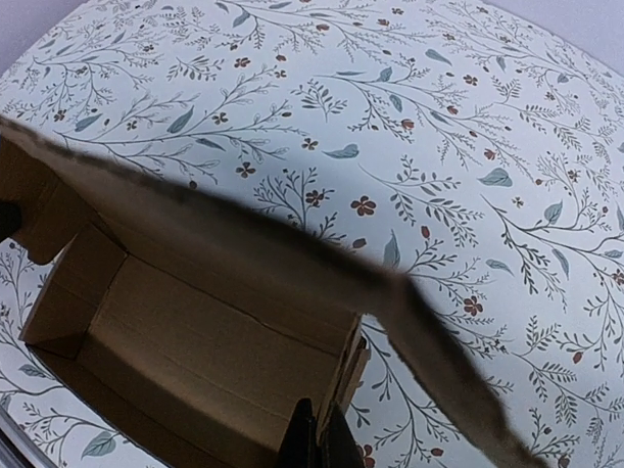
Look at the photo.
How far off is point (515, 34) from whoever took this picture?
366mm

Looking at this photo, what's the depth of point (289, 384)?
188mm

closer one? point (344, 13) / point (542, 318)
point (542, 318)

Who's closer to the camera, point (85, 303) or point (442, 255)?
point (85, 303)

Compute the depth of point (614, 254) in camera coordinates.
233mm

